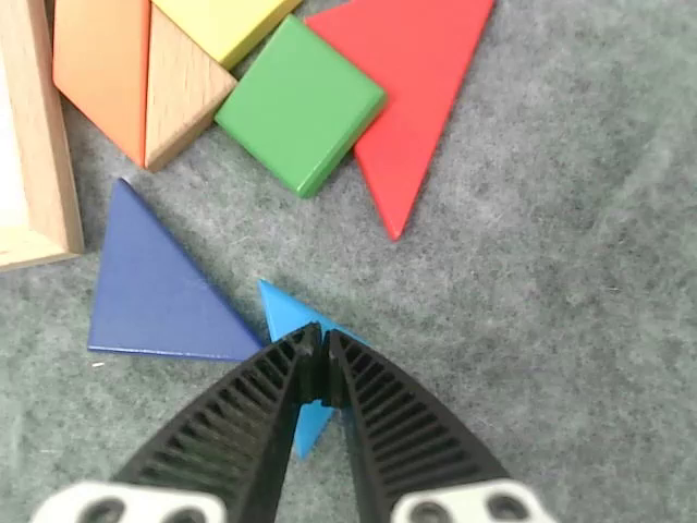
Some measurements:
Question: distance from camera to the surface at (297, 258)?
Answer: about 0.138 metres

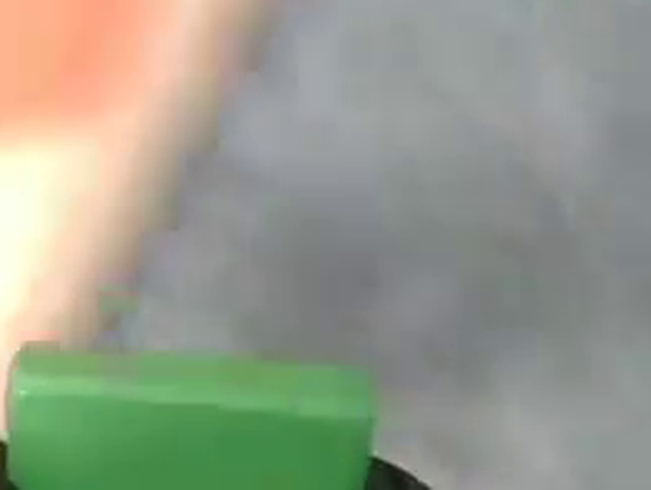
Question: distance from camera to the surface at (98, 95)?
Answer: about 0.138 metres

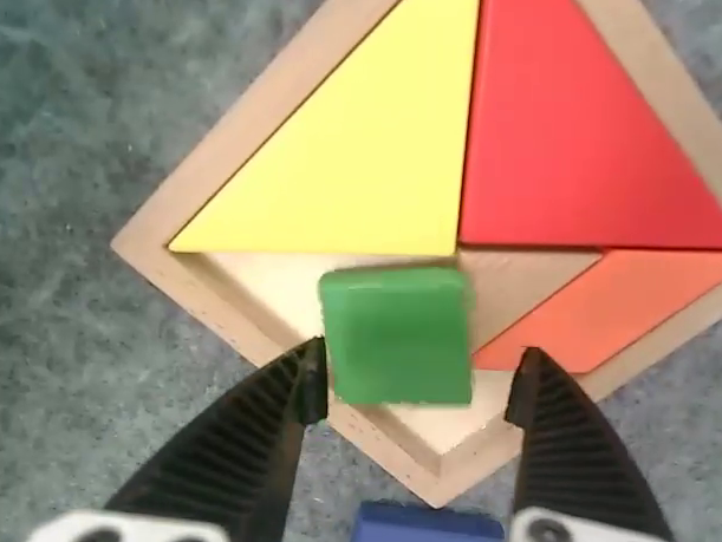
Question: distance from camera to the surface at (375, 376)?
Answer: about 0.136 metres

